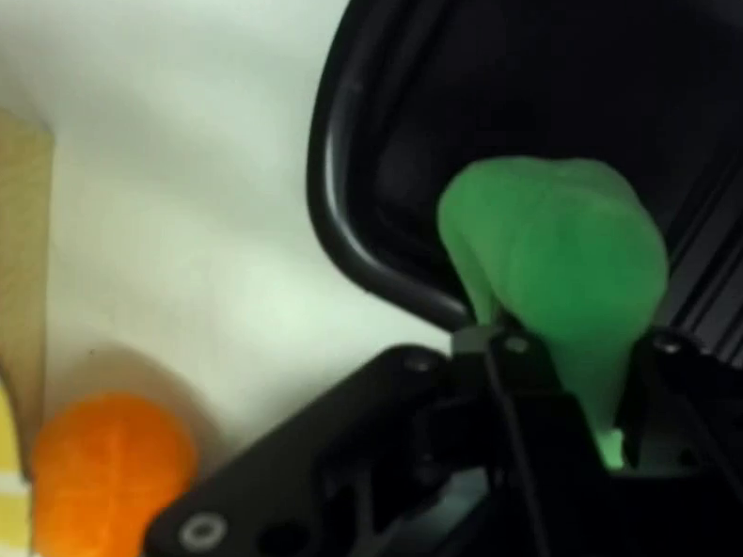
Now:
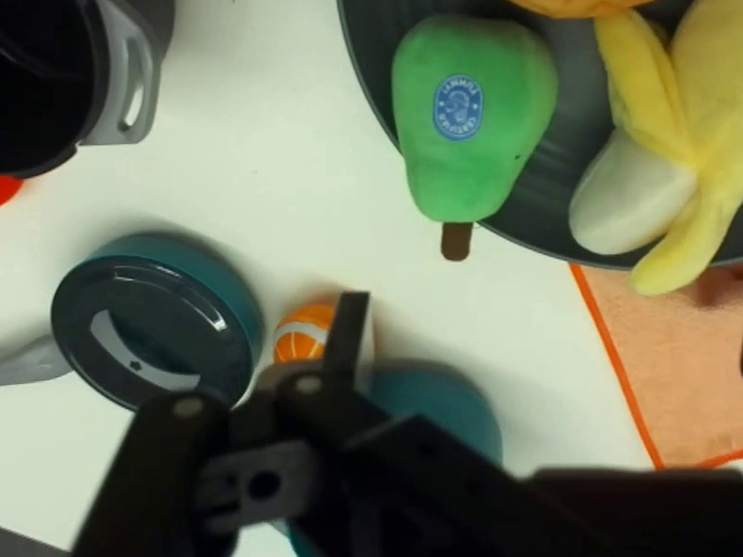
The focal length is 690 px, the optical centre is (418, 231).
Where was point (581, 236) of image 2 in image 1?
out of view
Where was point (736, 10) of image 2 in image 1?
out of view
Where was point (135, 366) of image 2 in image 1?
out of view
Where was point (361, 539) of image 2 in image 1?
on the gripper
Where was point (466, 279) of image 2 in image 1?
out of view
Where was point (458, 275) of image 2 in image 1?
out of view
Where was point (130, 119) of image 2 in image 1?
out of view
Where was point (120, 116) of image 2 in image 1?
out of view
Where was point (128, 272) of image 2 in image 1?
out of view
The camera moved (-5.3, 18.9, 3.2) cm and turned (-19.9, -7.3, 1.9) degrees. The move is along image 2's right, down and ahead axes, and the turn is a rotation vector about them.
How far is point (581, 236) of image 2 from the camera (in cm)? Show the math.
In image 1: out of view, so can't triangulate
Estimated depth ≈ 28.2 cm
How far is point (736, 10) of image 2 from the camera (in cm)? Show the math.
In image 1: out of view, so can't triangulate
Estimated depth ≈ 24.0 cm
